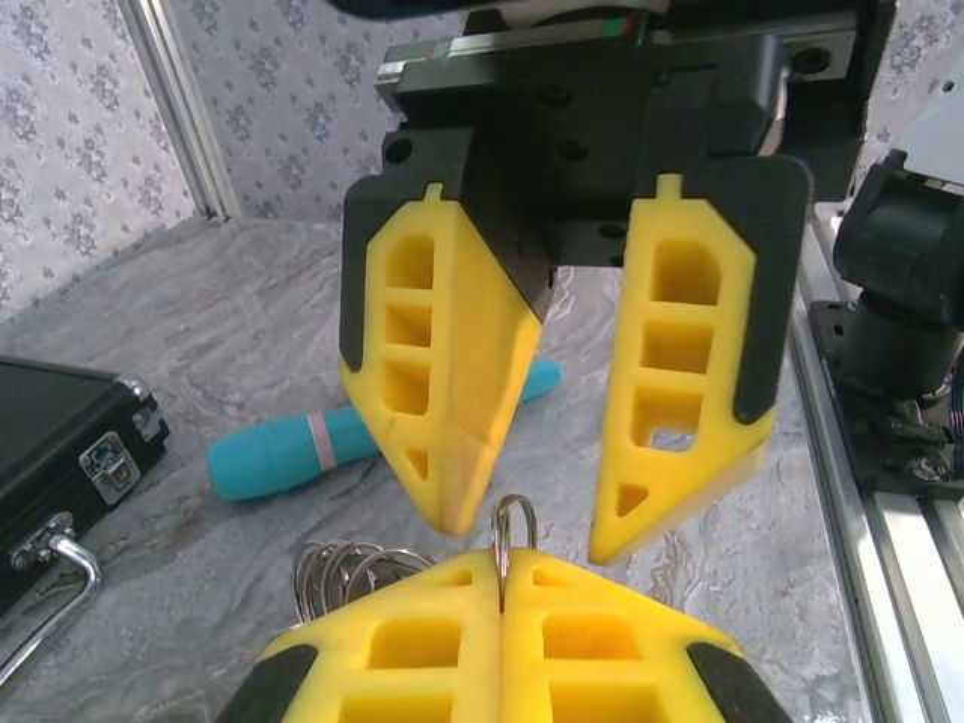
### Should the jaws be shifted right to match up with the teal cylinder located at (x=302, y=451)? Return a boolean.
false

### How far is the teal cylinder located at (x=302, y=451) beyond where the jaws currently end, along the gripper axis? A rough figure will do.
About 23 cm, forward only.

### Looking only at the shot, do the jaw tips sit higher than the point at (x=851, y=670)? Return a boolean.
True.

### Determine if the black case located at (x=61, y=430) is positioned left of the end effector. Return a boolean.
true

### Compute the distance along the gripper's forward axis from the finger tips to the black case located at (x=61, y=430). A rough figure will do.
22 cm ahead.

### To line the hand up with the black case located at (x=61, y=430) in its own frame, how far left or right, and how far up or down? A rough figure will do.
Aligning the claw with the black case located at (x=61, y=430) in the end effector's frame takes 25 cm to the left and 11 cm down.

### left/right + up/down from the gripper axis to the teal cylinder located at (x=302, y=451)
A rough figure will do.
Go 12 cm to the left and 13 cm down.

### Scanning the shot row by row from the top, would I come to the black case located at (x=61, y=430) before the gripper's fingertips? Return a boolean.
True.

